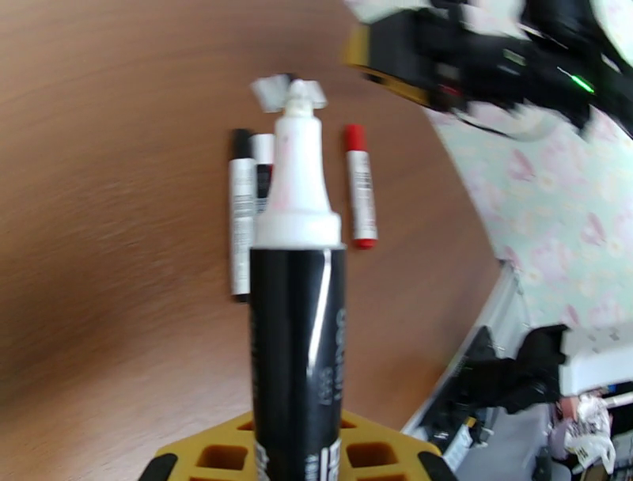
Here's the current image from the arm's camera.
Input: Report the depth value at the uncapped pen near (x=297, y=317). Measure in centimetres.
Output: About 4.8 cm.
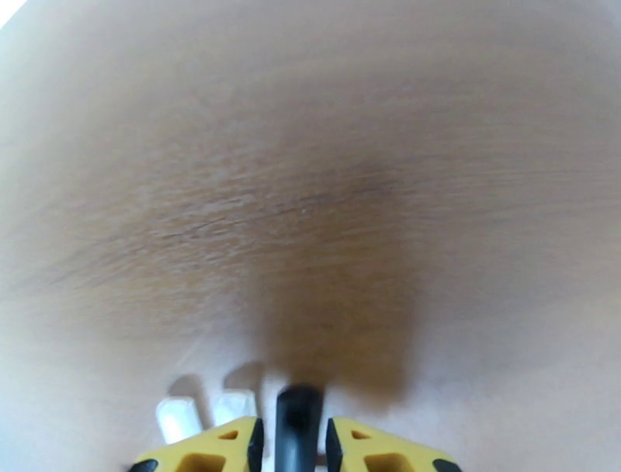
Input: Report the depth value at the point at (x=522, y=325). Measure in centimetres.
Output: About 9.5 cm.
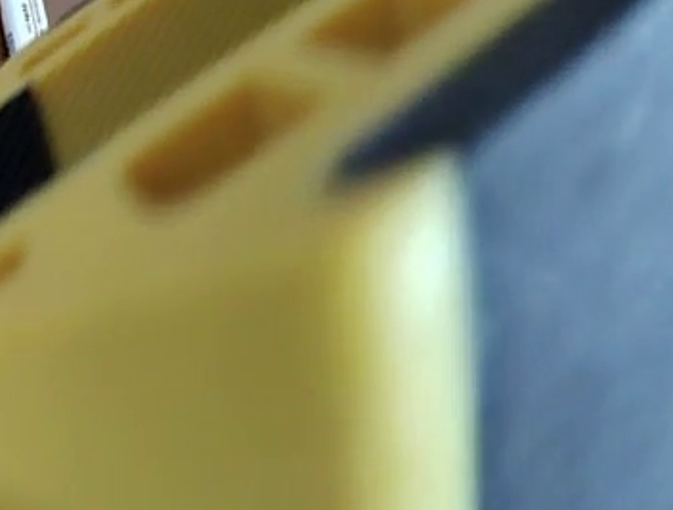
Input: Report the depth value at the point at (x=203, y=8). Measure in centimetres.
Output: About 8.1 cm.
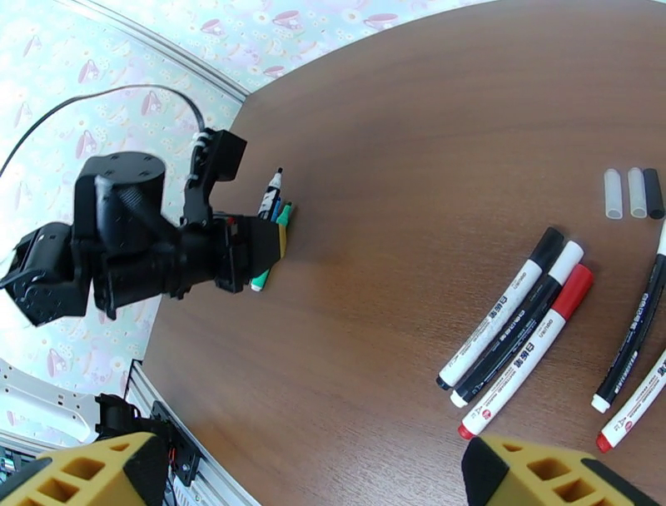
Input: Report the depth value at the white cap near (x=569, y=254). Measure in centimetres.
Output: About 19.5 cm.
